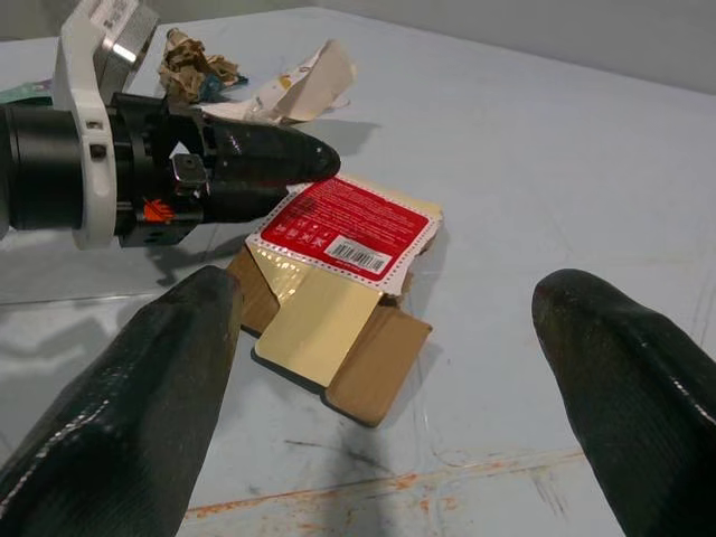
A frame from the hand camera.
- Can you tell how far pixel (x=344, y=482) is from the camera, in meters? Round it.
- 0.17 m
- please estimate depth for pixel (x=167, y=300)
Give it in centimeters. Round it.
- 8 cm
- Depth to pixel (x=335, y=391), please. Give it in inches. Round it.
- 7 in
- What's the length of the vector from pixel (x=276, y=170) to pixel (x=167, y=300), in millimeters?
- 139 mm
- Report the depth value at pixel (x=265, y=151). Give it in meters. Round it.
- 0.20 m
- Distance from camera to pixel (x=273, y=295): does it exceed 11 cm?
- yes
